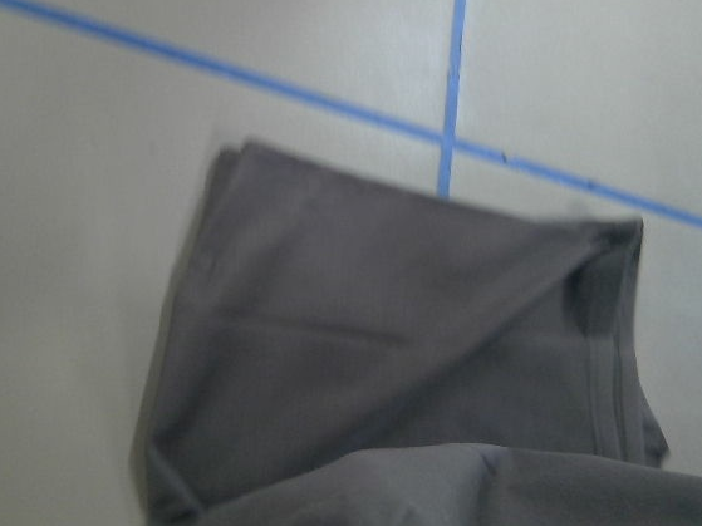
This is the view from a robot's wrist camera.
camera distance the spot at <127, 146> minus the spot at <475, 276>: -6.4 centimetres
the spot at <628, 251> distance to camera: 46.1 centimetres
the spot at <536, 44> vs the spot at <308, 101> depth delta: 8.3 centimetres
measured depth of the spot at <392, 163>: 41.3 centimetres
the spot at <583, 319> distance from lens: 44.0 centimetres
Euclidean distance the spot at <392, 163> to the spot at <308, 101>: 7.3 centimetres
